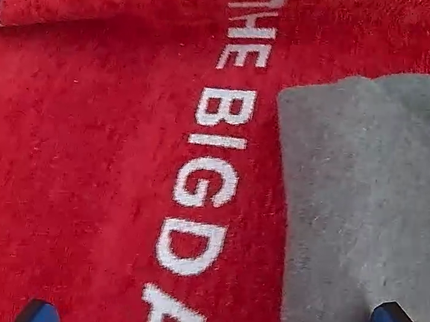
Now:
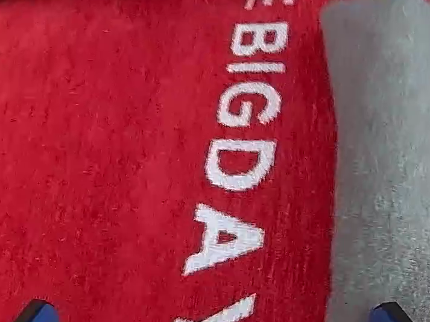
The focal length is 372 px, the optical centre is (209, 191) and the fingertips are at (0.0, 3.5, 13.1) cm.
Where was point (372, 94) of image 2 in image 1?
[318, 190]
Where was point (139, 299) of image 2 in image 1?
out of view
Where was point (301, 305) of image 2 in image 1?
out of view
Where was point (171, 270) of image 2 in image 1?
out of view
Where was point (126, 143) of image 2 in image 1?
[86, 206]
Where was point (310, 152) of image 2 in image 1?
[259, 242]
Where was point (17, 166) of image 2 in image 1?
out of view
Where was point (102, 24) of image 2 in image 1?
[72, 74]
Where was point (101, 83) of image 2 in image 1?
[65, 141]
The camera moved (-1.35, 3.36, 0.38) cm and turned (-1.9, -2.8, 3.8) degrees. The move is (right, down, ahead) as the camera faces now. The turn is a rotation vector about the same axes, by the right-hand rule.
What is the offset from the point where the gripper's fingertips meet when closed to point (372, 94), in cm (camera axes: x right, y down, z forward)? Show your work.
Same point in image 1: (318, 190)
Lens distortion: too large to triangulate
Depth by eye ≈ 14.4 cm
Right of the camera ≈ 7.0 cm
Down from the camera ≈ -4.1 cm
Offset = (right, down, depth) - fingertips = (7.0, -4.1, 14.4) - (0.0, 3.5, 13.1) = (7.0, -7.6, 1.3) cm
If I closed now, would that point be between the fingertips? no
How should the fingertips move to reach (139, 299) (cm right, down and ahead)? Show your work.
Same point in image 1: out of view, so can't triangulate
Depth by eye ≈ 15.7 cm
Right of the camera ≈ -3.1 cm
Down from the camera ≈ 4.8 cm
Offset = (right, down, depth) - fingertips = (-3.1, 4.8, 15.7) - (0.0, 3.5, 13.1) = (-3.1, 1.3, 2.6) cm
If I closed now, would that point be between the fingertips? no
